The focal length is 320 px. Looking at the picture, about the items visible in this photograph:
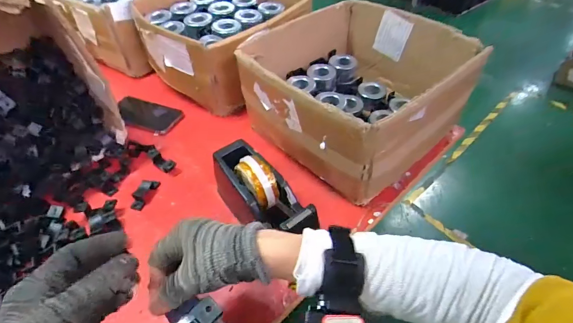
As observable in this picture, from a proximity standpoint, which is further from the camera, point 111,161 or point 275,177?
point 111,161

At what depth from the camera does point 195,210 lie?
552 mm

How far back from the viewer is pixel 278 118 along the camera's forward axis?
0.533 metres

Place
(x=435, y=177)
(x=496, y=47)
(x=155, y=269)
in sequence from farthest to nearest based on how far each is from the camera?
(x=496, y=47)
(x=435, y=177)
(x=155, y=269)

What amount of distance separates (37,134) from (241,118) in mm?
368

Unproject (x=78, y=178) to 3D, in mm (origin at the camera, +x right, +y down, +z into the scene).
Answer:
(-388, 31, 604)

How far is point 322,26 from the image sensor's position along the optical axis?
25.73 inches

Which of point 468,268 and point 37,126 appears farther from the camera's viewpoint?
point 37,126

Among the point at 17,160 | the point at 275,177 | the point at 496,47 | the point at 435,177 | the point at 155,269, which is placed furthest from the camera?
the point at 496,47

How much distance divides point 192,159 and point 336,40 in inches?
15.93

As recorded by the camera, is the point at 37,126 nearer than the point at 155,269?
No

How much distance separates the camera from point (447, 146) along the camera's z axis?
0.597 meters

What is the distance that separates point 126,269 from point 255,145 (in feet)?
1.245

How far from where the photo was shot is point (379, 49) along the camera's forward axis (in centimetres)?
68.3

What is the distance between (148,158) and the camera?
2.055 ft

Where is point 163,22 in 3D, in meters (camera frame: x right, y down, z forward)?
(-0.270, -0.307, 0.707)

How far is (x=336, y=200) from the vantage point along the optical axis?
1.747 ft

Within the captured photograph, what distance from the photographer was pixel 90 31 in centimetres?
81.2

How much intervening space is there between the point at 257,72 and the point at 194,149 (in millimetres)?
224

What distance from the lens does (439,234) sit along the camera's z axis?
1417mm

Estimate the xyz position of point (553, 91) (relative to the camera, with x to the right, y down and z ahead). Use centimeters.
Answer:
(149.2, -39.0, 173.2)

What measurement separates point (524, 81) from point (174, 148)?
2.226 meters

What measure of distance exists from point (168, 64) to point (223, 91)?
14.1cm
